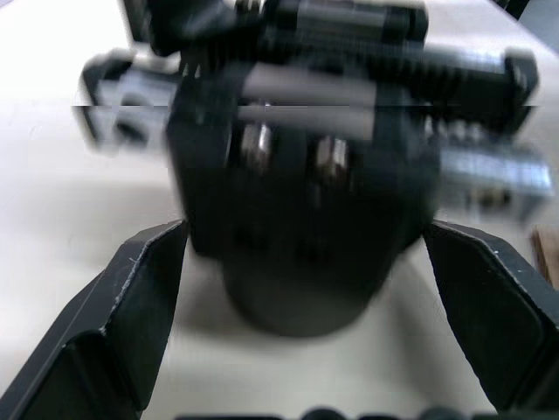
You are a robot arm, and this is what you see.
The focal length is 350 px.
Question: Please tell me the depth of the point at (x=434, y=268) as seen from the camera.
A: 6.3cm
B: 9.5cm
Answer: B

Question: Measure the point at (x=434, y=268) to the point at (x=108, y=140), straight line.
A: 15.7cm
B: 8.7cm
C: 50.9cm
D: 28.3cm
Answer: B

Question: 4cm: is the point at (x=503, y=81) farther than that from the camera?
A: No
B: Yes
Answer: B

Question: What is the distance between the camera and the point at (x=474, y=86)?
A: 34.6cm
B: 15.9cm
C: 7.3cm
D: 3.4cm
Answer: C

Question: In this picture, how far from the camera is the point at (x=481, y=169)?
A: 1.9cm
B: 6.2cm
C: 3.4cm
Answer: B

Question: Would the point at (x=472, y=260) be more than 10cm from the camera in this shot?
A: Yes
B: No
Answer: B

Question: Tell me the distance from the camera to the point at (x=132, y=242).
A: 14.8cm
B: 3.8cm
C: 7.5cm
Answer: C

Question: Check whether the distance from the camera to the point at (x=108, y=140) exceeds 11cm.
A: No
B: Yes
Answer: A

